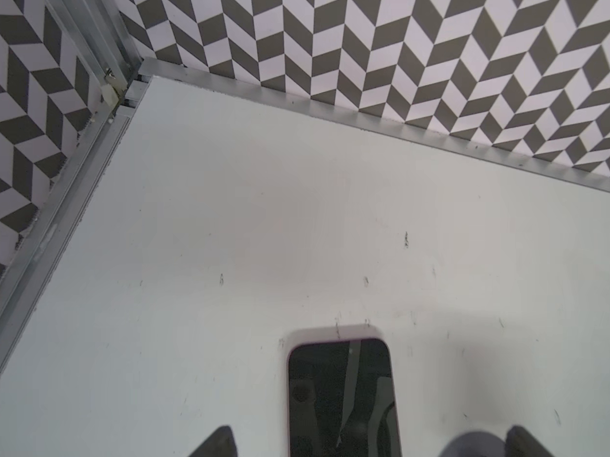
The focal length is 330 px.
Prompt: How far back from the lens is the counter @ 266,215?
Response: around 28.6 cm

Prompt: I'd like to know how much farther the spot at 601,258 is than the phone @ 342,417 from where the camera is.
Response: around 6.8 cm

Prompt: what depth is the spot at 119,430 at
Response: around 21.8 cm

